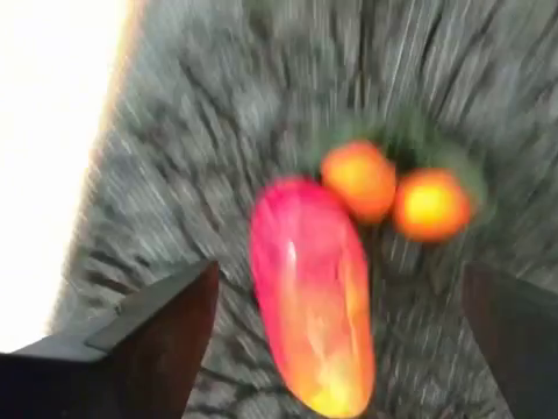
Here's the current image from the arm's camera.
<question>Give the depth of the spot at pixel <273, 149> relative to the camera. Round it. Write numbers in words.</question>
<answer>Twenty-five centimetres.</answer>
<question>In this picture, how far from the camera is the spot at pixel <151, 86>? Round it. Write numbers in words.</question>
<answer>Twenty-six centimetres.</answer>
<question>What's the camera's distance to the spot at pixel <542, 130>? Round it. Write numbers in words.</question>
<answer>Twenty-four centimetres.</answer>
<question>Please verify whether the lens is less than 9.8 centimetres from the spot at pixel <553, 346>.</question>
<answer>Yep.</answer>
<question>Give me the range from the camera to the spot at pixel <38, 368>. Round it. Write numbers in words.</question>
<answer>Five centimetres.</answer>
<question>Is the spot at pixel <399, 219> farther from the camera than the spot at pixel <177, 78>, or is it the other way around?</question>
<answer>The spot at pixel <177, 78>.</answer>
